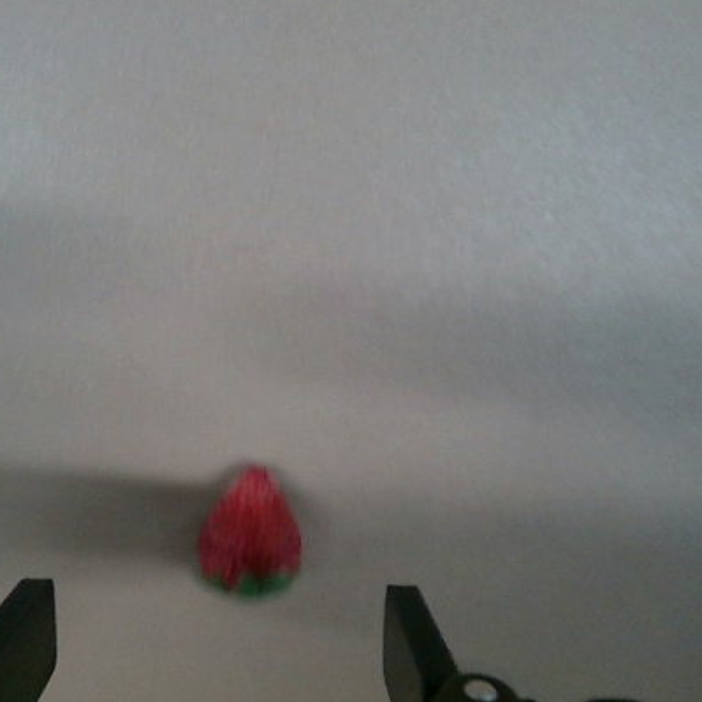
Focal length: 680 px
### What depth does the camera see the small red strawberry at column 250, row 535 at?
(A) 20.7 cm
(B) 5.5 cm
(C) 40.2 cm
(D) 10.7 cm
A

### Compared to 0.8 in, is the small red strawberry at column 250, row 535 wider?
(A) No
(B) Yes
B

